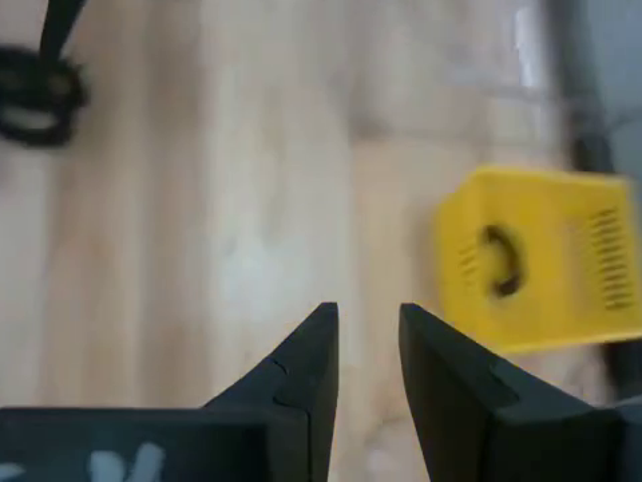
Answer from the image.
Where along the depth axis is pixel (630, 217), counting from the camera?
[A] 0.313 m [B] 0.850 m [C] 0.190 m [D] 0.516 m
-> [A]
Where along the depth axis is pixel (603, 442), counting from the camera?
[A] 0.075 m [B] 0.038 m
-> [B]
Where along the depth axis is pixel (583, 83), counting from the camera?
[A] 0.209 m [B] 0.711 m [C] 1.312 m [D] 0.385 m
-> [D]
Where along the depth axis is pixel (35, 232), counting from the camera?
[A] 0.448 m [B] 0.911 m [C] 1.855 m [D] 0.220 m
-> [D]
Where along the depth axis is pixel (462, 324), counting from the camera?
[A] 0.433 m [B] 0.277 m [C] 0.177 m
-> [B]
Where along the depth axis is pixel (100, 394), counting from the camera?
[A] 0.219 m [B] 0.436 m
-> [A]
